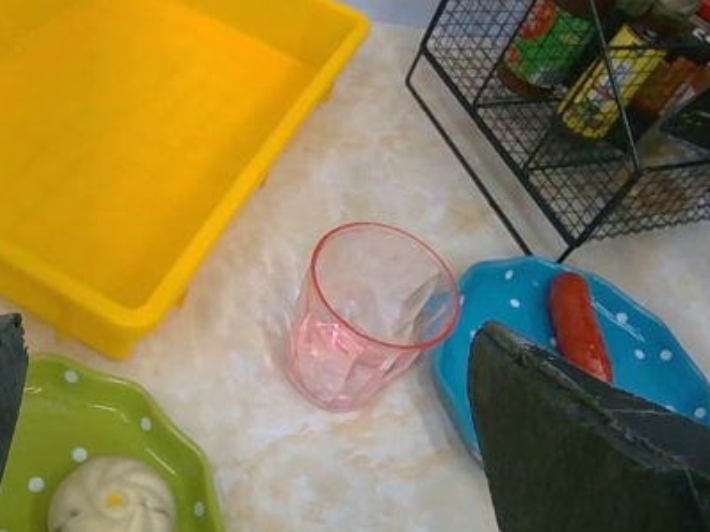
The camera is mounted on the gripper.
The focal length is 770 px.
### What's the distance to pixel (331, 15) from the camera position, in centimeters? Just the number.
63.0

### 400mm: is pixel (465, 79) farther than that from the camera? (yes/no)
Yes.

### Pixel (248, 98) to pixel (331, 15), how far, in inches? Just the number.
3.9

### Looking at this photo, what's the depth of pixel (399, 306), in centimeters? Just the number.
46.3

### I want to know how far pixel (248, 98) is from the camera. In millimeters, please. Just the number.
611

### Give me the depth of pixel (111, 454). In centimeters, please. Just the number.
38.5

